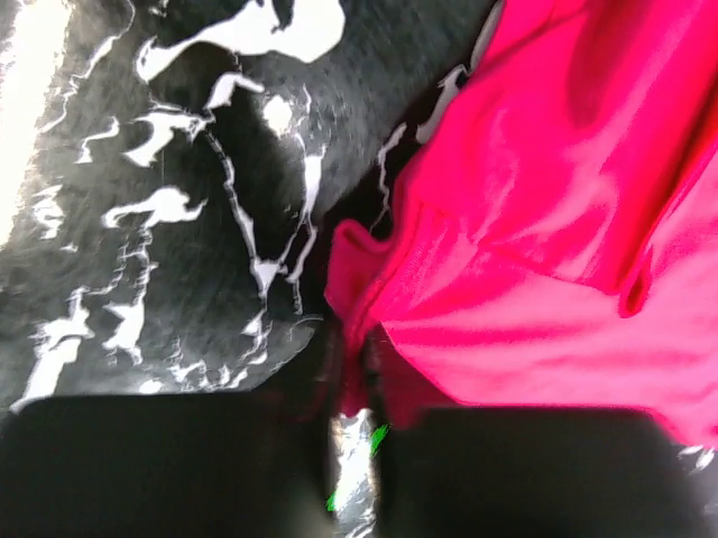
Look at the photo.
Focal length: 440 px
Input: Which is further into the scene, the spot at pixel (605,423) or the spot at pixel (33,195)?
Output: spot at pixel (33,195)
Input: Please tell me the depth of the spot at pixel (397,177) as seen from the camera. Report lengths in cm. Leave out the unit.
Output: 13.2
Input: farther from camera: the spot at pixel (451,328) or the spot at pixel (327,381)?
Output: spot at pixel (451,328)
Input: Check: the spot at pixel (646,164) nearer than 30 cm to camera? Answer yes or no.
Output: Yes.
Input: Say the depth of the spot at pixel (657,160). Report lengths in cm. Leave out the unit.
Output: 15.3
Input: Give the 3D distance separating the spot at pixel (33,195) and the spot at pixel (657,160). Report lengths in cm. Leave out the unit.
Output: 19.0
